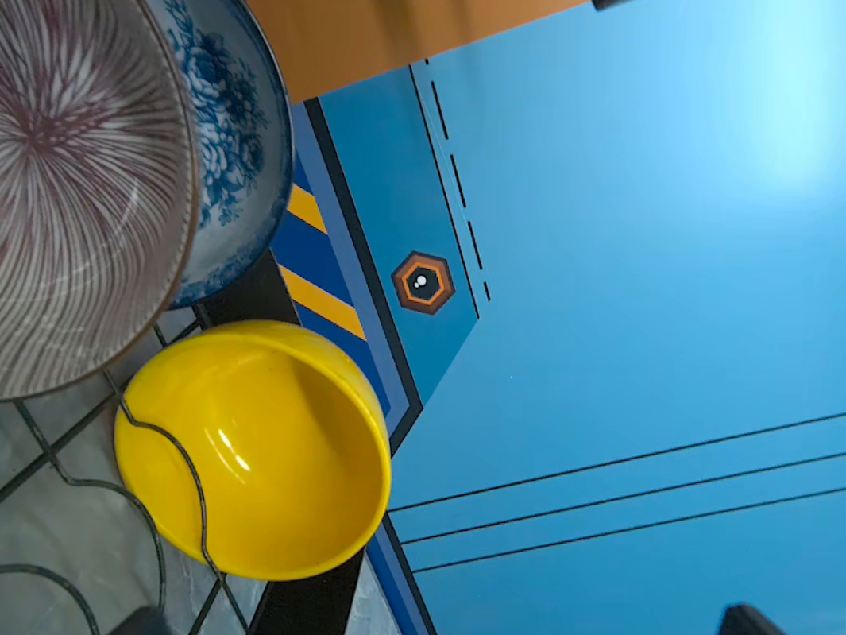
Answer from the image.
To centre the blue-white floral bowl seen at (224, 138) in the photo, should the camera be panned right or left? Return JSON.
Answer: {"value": "left"}
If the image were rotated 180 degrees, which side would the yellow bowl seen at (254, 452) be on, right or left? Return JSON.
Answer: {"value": "right"}
